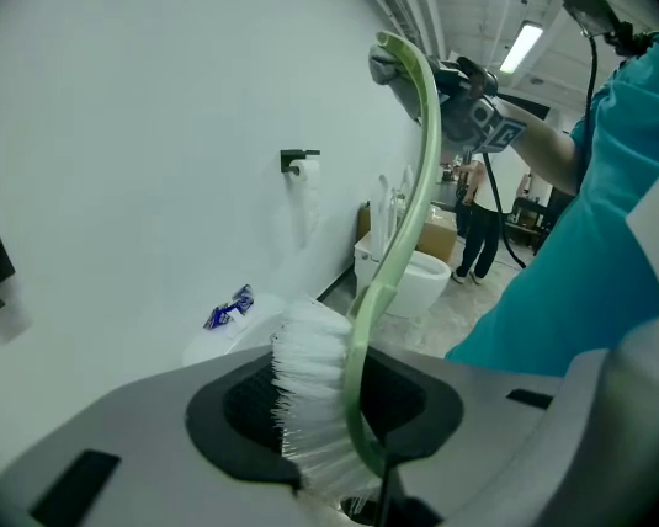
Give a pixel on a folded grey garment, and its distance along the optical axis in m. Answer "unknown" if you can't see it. unknown
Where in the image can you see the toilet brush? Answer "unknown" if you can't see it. 355,377
